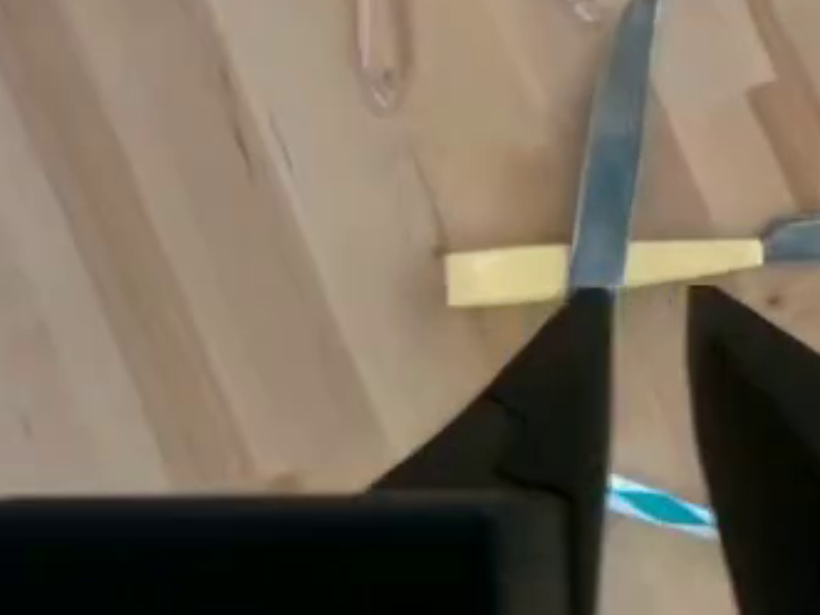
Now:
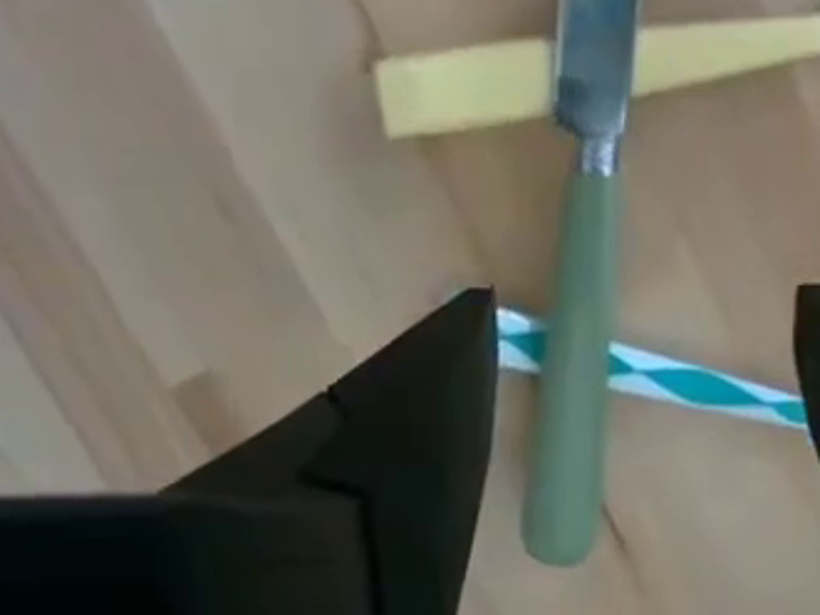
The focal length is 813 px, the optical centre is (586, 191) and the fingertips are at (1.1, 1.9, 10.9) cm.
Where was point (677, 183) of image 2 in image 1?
[653, 353]
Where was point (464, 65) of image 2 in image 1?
[506, 260]
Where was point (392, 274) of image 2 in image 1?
[435, 405]
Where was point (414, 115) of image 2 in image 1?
[469, 292]
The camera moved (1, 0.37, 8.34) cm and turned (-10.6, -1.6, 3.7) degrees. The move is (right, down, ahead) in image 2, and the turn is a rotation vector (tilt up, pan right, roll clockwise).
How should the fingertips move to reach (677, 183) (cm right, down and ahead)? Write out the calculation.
Same point in image 1: (653, 353)
Lens distortion: small
With the camera's turn undone = (653, 353) rotated by (10.6, 1.6, -3.7) degrees = (680, 196)
Shift in y = 196 - 183 = 13 px
Pixels from centre = 196 - 191 = 5 px
Depth = (focal length * move down - pixels from centre * move ahead) / shift = (813 * 0.37 - 5 * 8.34) / 13 = (300.81 - 41.7) / 13 = 259.11 / 13 = 19.9 cm
Right of the camera = (x - centre x) * depth / focal length = (677 - 586) * 19.9 / 813 = 2.2 cm
Down from the camera = (y - centre y) * depth / focal length = (183 - 191) * 19.9 / 813 = -0.2 cm
Offset = (right, down, depth) - fingertips = (2.2, -0.2, 19.9) - (1.1, 1.9, 10.9) = (1.1, -2.1, 9.0) cm
If I closed now, would that point be between the fingertips? no
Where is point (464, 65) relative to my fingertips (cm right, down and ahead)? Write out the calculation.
Same point in image 1: (506, 260)
Lens distortion: small
With the camera's turn undone = (506, 260) rotated by (10.6, 1.6, -3.7) degrees = (529, 114)
Shift in x = 529 - 464 = 65 px
Pixels from centre = 529 - 586 = -57 px
Depth = (focal length * move right - pixels from centre * move ahead) / shift = (813 * 1 - (-57) * 8.34) / 65 = (813 - (-475.38)) / 65 = 1288.38 / 65 = 19.8 cm
Right of the camera = (x - centre x) * depth / focal length = (464 - 586) * 19.8 / 813 = -3.0 cm
Down from the camera = (y - centre y) * depth / focal length = (65 - 191) * 19.8 / 813 = -3.1 cm
Offset = (right, down, depth) - fingertips = (-3.0, -3.1, 19.8) - (1.1, 1.9, 10.9) = (-4.1, -5.0, 8.9) cm
If I closed now, would that point be between the fingertips? no
